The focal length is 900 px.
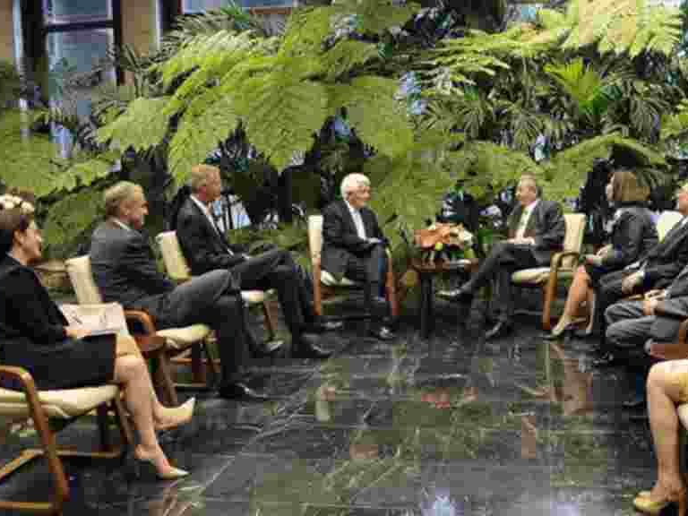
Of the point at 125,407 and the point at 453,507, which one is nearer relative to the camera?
the point at 453,507

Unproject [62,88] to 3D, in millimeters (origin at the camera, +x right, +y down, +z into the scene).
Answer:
(-2949, -1779, 9541)

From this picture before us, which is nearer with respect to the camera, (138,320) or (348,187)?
(138,320)

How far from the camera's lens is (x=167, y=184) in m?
8.41

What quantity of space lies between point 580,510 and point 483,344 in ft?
9.80

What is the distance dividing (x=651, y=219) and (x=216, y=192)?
9.33 ft

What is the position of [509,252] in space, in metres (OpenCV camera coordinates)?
(1.22, -0.04, 6.57)

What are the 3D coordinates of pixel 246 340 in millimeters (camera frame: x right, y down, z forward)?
(-606, 517, 5640)

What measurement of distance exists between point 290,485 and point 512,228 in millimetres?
3789

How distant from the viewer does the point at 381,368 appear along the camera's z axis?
5.60 meters

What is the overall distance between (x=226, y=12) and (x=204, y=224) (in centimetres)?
391

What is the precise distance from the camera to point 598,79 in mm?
7483

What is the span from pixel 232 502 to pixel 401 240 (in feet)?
12.2

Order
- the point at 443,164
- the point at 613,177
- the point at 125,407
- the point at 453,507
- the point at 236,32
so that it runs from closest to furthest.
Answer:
the point at 453,507 → the point at 125,407 → the point at 613,177 → the point at 443,164 → the point at 236,32

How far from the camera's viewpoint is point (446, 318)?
23.4 feet

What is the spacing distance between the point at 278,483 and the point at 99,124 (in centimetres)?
640

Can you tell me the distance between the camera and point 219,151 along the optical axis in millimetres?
8747

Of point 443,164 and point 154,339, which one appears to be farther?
point 443,164

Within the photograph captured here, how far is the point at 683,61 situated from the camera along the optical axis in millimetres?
7756

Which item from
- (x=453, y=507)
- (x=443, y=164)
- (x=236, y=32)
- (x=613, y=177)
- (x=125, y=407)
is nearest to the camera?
(x=453, y=507)

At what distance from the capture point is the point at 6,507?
3.43 m

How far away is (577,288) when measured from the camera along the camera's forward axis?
6.32 metres

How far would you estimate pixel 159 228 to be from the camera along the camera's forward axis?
8667 millimetres
